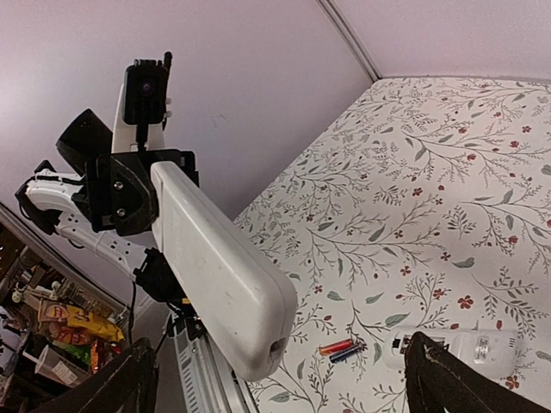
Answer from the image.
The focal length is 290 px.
How far ahead of the fingertips, along the approach axis, is the white remote control at x=486, y=350?
(A) 12.9 cm
(B) 8.6 cm
(C) 19.3 cm
(D) 5.8 cm
-> D
Is the white remote control at x=486, y=350 further left than the gripper is?
(A) No
(B) Yes
-> A
My hand camera: how far up or down to the white remote control at x=486, y=350 from my aim?
(A) 11.5 cm down
(B) 11.5 cm up
-> A
